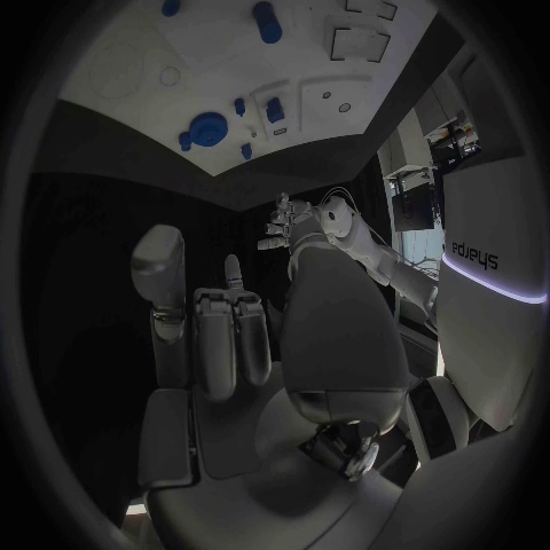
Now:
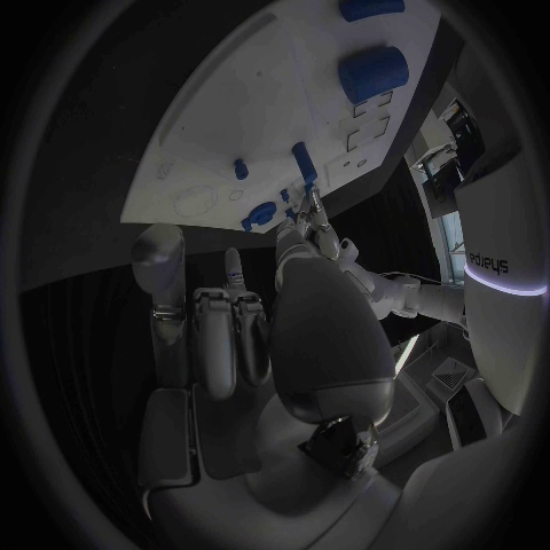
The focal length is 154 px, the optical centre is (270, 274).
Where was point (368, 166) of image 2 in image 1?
[350, 122]
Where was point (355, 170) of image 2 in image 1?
[335, 116]
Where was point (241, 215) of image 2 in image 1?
[178, 124]
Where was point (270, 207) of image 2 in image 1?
[219, 124]
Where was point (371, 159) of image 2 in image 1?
[356, 110]
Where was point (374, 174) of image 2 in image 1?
[352, 146]
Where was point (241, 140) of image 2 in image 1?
out of view
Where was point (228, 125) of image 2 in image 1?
out of view
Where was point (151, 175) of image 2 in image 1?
out of view
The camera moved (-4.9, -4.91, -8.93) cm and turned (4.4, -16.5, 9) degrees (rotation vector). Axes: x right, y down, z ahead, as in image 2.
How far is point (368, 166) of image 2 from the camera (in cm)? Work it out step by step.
Same point in image 1: (350, 122)
Lens distortion: too large to triangulate
Estimated depth ≈ 28.7 cm
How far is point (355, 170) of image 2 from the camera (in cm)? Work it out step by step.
Same point in image 1: (335, 116)
Lens distortion: too large to triangulate
Estimated depth ≈ 28.4 cm
